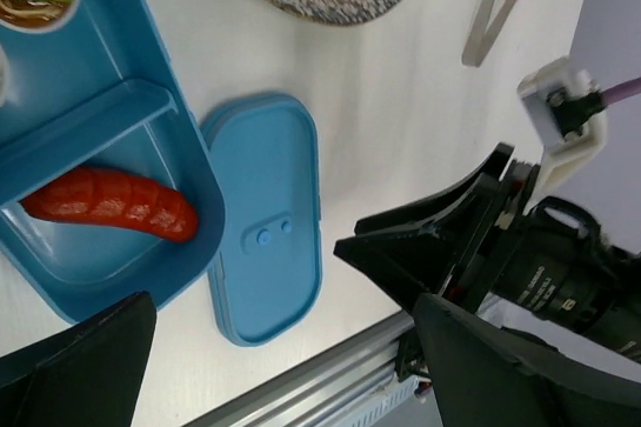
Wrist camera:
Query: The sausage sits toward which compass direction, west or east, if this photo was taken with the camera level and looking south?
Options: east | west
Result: east
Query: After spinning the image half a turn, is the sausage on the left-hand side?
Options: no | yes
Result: no
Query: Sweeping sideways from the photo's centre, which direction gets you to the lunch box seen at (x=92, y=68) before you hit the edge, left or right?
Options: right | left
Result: left
